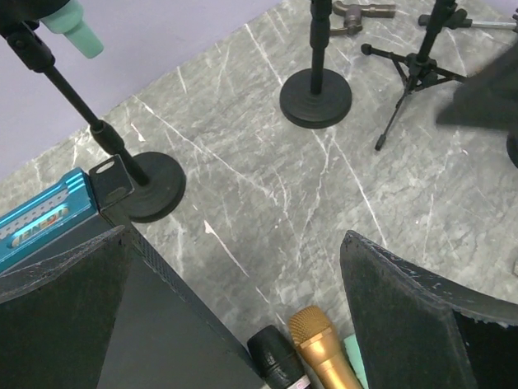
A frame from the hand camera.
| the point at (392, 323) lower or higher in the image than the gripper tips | Lower. |
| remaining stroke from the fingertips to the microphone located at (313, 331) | 41 millimetres. |
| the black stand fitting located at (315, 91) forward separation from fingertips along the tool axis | 372 millimetres. |
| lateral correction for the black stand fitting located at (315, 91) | Right. |
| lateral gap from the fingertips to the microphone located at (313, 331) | Right: 71 millimetres. |
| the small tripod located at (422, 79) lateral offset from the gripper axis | Right: 239 millimetres. |
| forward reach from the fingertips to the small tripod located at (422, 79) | 349 millimetres. |
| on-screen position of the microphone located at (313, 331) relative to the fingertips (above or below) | Below. |
